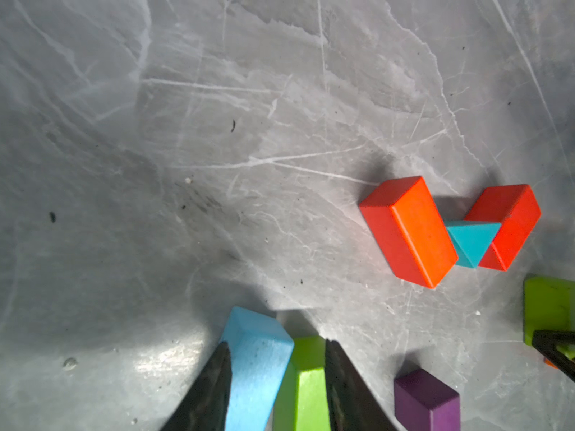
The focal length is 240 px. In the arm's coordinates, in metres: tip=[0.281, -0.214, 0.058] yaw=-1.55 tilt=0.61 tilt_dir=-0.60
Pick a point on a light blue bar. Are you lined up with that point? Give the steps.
Light blue bar: pixel (258, 373)
Spot straight below the gripper: (275, 337)
Gap right in the image: about -0.007 m
Gap up in the image: about -0.013 m
Image right, in the arm's axes = (cos(yaw), sin(yaw)) = (cos(-1.55), sin(-1.55)) = (0.021, -1.000)
Image up, in the arm's axes = (-sin(yaw), cos(yaw)) = (1.000, 0.021)
Move = gap right * image right + gap up * image up = -0.007 * (0.021, -1.000) + (-0.013) * (1.000, 0.021) = (-0.013, 0.007) m
Goal = tip + move = (0.281, -0.214) + (-0.013, 0.007) = (0.268, -0.207) m
Length of the move = sqrt((-0.013)^2 + 0.007^2) = 0.015 m
Lined up (within 0.02 m)? 0.015 < 0.02, so yes
